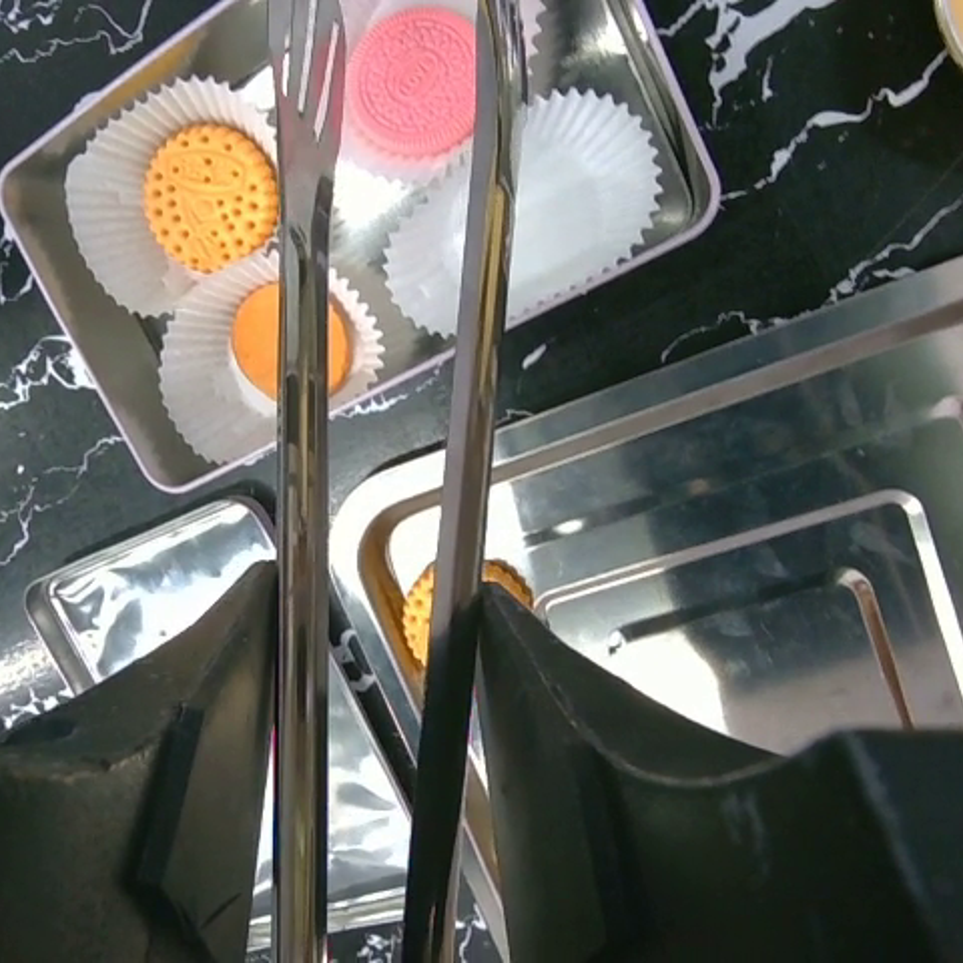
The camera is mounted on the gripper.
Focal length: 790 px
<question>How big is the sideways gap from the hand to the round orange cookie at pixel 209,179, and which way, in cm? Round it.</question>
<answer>Left by 6 cm.</answer>
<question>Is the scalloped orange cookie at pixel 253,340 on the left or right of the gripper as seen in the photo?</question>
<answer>Left.</answer>
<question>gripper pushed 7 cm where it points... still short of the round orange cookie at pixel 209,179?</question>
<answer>Yes.</answer>
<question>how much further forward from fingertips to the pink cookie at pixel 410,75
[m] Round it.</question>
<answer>Roughly 0.16 m.</answer>
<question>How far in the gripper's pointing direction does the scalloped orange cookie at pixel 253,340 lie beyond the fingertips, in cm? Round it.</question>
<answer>Roughly 14 cm.</answer>
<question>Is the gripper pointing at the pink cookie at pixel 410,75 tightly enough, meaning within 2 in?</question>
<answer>Yes.</answer>
